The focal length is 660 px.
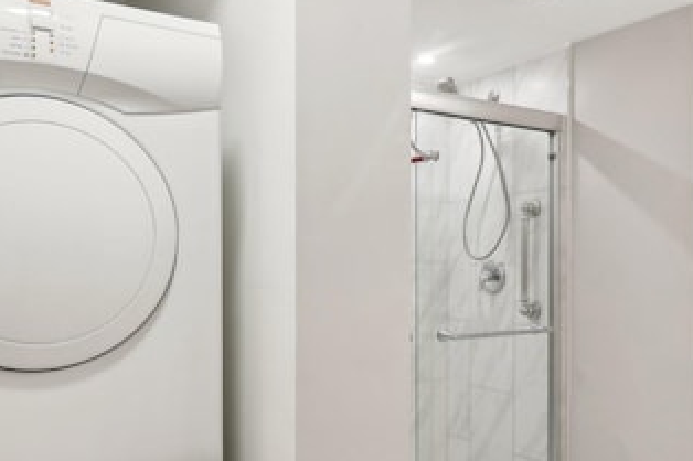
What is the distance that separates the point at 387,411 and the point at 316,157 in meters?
0.50

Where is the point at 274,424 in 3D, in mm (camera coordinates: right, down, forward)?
(-134, 368, 1225)

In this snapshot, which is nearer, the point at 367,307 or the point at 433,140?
the point at 367,307

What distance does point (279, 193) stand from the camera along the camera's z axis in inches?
49.1

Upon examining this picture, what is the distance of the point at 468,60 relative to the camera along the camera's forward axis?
3.38 metres

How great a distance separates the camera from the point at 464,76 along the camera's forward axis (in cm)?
365

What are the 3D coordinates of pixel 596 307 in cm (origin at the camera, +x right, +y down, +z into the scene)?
(111, 35, 289)

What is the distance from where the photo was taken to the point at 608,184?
288 centimetres

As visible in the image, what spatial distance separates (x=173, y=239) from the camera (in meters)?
1.24

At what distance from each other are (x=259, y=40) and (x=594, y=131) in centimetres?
207

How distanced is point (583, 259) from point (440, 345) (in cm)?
76

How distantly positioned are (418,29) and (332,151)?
6.18 feet

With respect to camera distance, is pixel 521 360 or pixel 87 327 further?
pixel 521 360

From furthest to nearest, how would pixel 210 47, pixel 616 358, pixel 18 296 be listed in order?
pixel 616 358, pixel 210 47, pixel 18 296

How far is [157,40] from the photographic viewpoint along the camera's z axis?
4.10 feet

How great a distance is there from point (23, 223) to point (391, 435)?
2.49ft

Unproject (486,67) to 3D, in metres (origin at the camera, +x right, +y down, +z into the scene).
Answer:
(0.73, -0.82, 3.50)

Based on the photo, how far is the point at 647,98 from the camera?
2.74m

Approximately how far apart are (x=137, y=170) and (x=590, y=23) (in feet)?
7.41

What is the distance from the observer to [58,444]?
1112 millimetres

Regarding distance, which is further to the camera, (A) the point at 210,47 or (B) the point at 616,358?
(B) the point at 616,358

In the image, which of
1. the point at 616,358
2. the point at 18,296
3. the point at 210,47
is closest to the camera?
the point at 18,296

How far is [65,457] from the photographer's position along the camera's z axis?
1.11 meters
